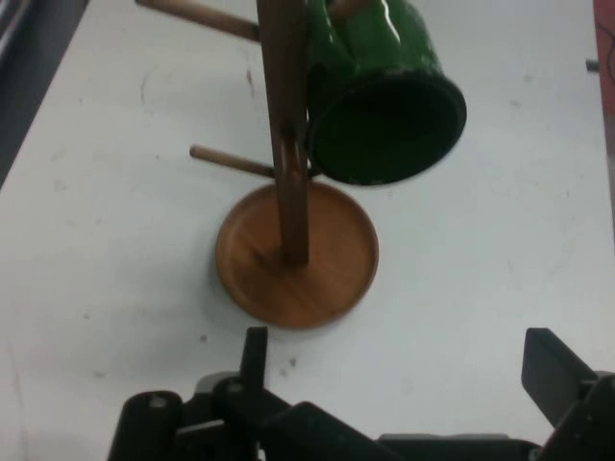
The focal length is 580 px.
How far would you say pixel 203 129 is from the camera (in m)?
0.61

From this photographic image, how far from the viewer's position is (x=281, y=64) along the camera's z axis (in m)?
0.30

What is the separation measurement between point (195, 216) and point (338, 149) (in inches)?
9.90

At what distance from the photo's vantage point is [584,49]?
0.65 metres

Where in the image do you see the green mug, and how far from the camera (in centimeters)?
[384,105], 35.9 centimeters

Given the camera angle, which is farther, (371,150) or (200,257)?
(200,257)

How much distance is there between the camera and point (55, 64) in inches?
25.74

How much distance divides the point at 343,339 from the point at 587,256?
237 millimetres

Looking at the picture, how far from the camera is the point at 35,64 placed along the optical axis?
65.4cm

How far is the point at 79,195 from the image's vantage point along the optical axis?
574 millimetres

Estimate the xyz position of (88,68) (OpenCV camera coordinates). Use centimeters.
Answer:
(-24.3, -17.9, 65.0)

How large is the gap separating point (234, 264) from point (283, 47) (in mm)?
266

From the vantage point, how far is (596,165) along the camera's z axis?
581 millimetres

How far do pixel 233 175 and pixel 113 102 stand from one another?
0.16 m

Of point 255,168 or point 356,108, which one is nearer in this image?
point 356,108

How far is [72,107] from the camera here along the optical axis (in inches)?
24.62

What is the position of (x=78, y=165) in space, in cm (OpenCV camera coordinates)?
(-23.1, -6.5, 59.0)
